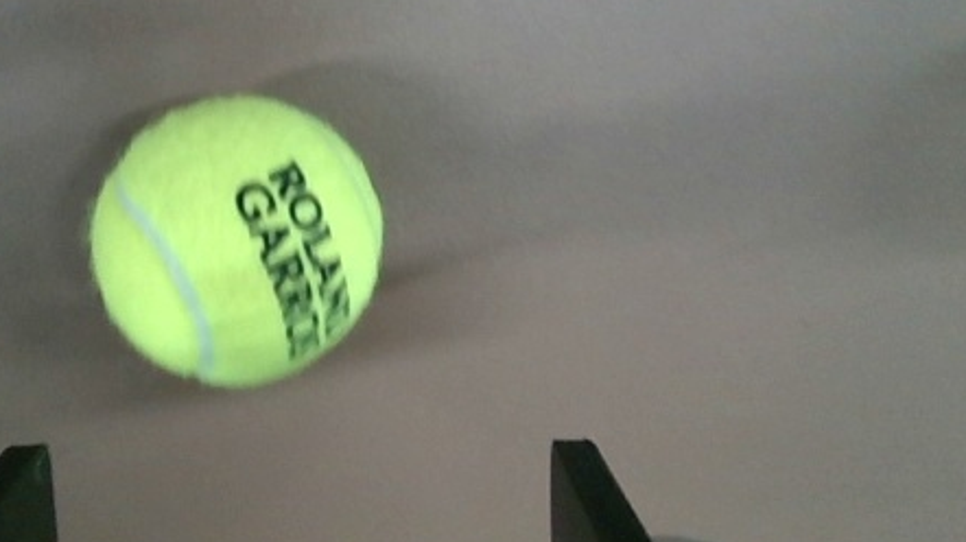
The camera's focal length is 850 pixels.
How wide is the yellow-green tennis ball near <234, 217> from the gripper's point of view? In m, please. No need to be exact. 0.06 m
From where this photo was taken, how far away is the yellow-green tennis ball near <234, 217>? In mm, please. 178 mm
